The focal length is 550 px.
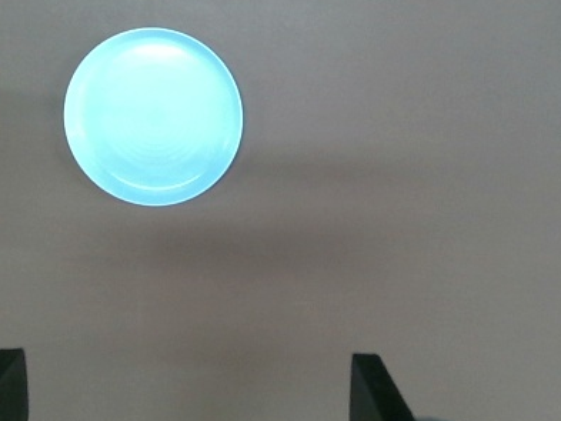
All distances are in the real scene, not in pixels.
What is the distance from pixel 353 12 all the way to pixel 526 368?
18.29 inches

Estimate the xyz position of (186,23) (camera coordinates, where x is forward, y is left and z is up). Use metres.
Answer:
(0.556, 0.098, 0.195)

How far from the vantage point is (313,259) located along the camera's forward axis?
63.5 centimetres

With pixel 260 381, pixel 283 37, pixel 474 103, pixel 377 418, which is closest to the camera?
pixel 377 418

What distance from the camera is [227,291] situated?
63.5cm

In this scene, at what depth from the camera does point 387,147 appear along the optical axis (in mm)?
610

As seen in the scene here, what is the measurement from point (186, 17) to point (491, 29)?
322 mm

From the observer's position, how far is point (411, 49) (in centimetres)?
58.6

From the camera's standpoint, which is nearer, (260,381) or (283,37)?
(283,37)

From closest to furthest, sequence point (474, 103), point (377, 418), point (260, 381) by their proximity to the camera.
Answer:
point (377, 418) → point (474, 103) → point (260, 381)

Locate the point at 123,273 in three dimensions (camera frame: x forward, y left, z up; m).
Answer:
(0.618, 0.178, -0.071)

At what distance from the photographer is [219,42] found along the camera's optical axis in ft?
1.85

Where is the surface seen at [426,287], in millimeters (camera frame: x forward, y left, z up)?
(657, -165, -87)

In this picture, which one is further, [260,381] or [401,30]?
[260,381]

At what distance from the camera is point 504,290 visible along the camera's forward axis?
0.67 meters

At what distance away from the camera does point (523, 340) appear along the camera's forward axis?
68.5cm

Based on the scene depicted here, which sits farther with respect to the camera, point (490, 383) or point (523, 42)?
point (490, 383)

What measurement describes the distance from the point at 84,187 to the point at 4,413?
48.4 centimetres

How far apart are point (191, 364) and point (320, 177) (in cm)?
26.5

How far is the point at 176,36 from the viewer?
54.9cm

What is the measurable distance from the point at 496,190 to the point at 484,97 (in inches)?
4.12

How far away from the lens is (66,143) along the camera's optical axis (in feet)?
1.89

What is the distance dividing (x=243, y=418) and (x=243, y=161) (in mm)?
311
